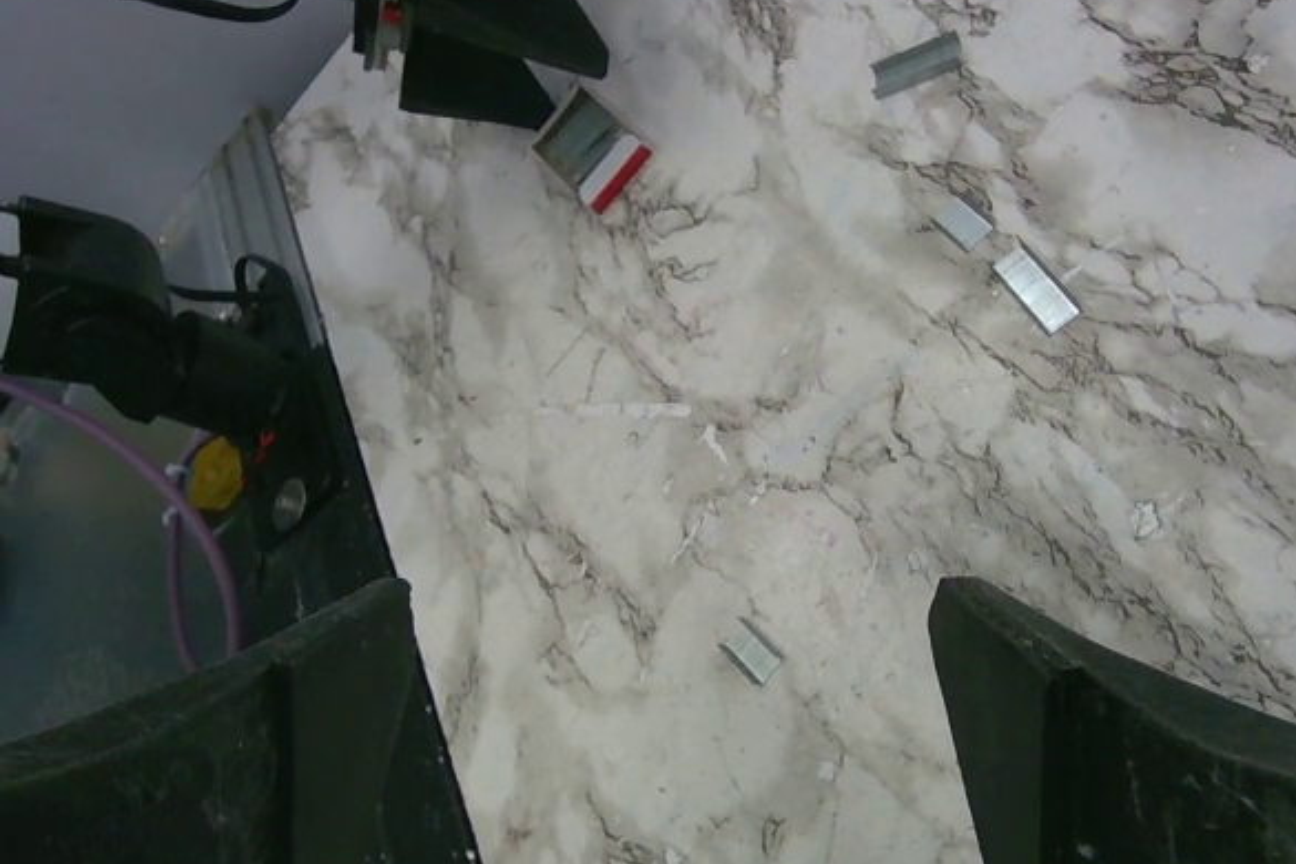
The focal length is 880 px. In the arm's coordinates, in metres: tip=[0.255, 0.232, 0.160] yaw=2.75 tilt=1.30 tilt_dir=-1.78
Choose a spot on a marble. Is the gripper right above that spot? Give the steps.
Marble: at (687, 413)
Where the gripper would land: (947, 689)
Offset right in the picture ≈ -0.094 m
Offset up in the picture ≈ 0.117 m
Picture right, in the arm's axes = (cos(yaw), sin(yaw)) = (cos(2.75), sin(2.75)) = (-0.924, 0.382)
Picture up, in the arm's axes = (-sin(yaw), cos(yaw)) = (-0.382, -0.924)
Move = offset right × picture right + offset up × picture up = -0.094 × (-0.924, 0.382) + 0.117 × (-0.382, -0.924) = (0.042, -0.144) m
Target = tip + move = (0.255, 0.232) + (0.042, -0.144) = (0.297, 0.088) m
Distance to move = √(0.042² + (-0.144)²) = 0.150 m
Lined up (within 0.02 m)? 0.150 ≥ 0.02, so no
